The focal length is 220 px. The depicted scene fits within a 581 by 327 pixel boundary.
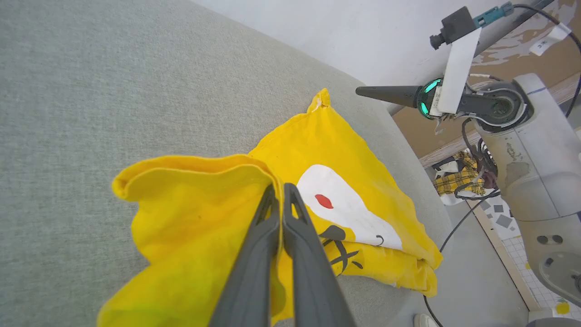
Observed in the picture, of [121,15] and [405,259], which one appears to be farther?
[405,259]

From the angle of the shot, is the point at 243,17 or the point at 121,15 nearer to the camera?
the point at 121,15

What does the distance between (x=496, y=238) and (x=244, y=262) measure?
2.102m

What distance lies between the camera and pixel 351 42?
2.221ft

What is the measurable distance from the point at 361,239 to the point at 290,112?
16.6cm

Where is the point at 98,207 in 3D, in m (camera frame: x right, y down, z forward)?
(-0.111, 0.030, 0.126)

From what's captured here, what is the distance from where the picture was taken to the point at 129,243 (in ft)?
0.424

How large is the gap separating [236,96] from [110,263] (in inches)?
6.93

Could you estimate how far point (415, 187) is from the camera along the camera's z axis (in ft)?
1.429

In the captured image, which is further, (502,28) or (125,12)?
(502,28)

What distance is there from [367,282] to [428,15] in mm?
801

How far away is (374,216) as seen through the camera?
255 mm

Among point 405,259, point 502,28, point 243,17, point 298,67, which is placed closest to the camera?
point 405,259

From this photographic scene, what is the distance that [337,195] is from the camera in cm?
24.1

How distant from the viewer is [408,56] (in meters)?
0.821

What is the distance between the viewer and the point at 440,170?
1353 mm

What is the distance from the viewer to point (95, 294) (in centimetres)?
11.2

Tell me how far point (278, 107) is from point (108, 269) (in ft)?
0.699

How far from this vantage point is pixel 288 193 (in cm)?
9.3

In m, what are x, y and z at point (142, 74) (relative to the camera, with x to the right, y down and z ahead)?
(-0.124, -0.070, 0.187)

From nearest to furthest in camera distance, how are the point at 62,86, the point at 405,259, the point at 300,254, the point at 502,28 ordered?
the point at 300,254
the point at 62,86
the point at 405,259
the point at 502,28

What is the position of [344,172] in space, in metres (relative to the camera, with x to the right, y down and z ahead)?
(0.068, 0.020, 0.278)

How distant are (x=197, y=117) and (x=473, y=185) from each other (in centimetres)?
151.0
